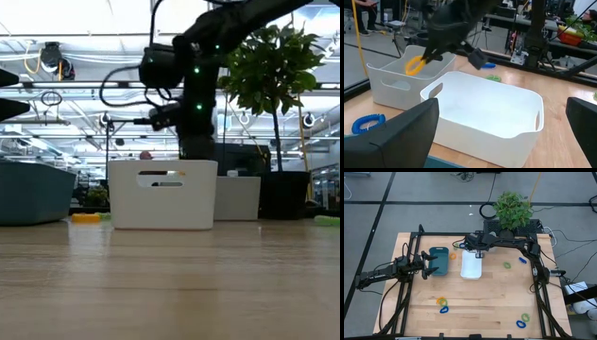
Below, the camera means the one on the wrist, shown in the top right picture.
For the fingers to line up with the pale tray seen at column 389, row 83, the hand should shift 18.4 centimetres left.
To be level with the pale tray seen at column 389, row 83, the gripper must still advance 22.6 centimetres.
